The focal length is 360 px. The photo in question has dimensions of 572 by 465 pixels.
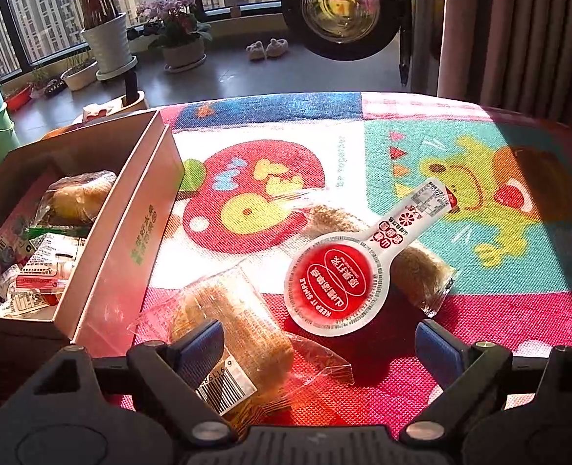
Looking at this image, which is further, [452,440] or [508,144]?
[508,144]

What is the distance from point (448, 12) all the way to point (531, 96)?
0.19 m

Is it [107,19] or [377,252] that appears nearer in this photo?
[377,252]

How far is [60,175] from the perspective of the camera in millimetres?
320

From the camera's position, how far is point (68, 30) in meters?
2.38

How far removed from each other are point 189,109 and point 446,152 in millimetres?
280

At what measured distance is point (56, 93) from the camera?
7.800ft

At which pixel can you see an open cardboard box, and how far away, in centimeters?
(118, 220), 21.5 centimeters

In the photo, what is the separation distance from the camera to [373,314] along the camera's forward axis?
18.1cm

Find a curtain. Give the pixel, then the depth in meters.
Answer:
(534, 5), 0.353 meters

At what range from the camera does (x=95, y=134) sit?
0.956 ft

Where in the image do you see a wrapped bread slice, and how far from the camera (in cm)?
(235, 343), 16.1 cm

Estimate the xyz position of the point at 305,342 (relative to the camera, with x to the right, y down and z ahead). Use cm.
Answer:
(1.0, 5.9, 19.0)

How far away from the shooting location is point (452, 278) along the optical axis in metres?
0.20

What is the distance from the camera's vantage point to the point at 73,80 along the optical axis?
2.21m

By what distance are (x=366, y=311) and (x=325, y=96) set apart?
0.886ft

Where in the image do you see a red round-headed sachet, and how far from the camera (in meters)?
(343, 274), 0.198 meters

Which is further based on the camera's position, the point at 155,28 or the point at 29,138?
the point at 155,28

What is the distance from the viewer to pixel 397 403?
16.6cm

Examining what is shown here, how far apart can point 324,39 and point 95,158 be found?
4.426 feet

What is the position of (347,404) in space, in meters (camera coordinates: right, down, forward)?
(0.030, 0.088, 0.171)
